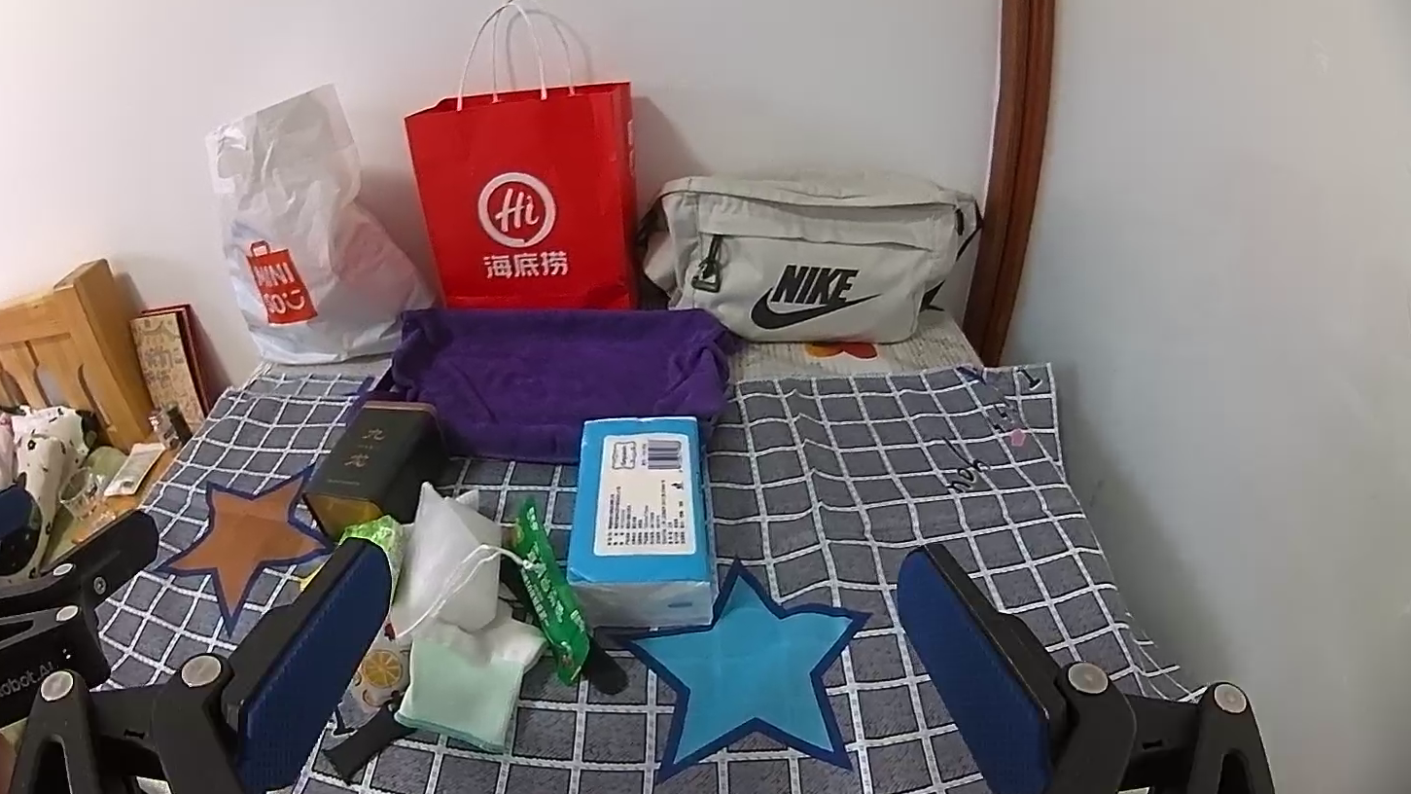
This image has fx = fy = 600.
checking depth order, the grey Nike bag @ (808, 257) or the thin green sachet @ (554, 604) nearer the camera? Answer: The thin green sachet.
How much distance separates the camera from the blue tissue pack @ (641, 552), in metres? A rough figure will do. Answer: 0.36 m.
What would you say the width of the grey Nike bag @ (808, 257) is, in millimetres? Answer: 182 mm.
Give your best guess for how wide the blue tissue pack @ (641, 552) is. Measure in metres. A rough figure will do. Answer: 0.09 m.
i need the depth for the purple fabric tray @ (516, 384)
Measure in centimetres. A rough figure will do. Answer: 61 cm.
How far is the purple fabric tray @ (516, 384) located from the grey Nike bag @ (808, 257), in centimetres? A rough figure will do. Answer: 33 cm.
